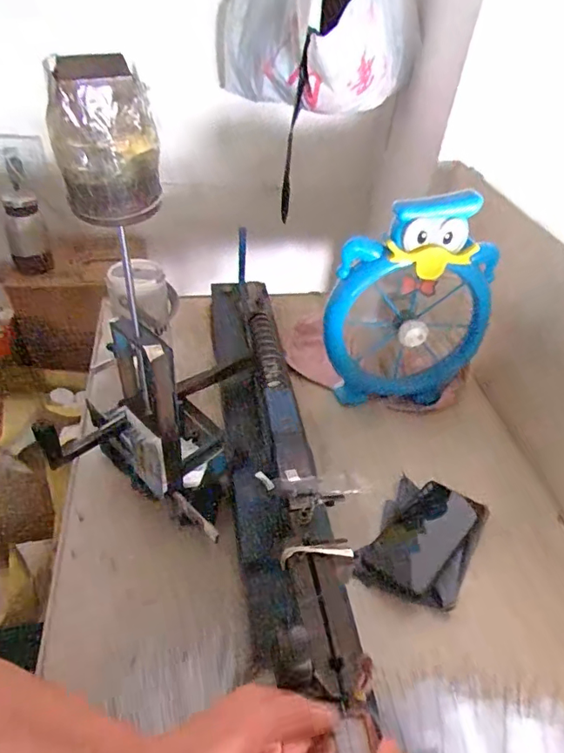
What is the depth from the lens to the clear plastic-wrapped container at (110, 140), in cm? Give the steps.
Opposite edges: (83, 54), (126, 226)
True size across the view ≈ 10.9 cm
Size in the image = sqrt((126 - 83)^2 + (226 - 54)^2) = 177 px
Focal length ≈ 510 px
Depth = focal length * true size / size in the image = 510 * 10.9 / 177 = 31.4 cm
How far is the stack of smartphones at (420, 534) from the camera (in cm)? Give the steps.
Opposite edges: (441, 483), (399, 597)
True size across the view ≈ 14.1 cm
Size in the image = sqrt((441 - 399)^2 + (597 - 483)^2) = 121 px
Depth = focal length * true size / size in the image = 510 * 14.1 / 121 = 59.4 cm
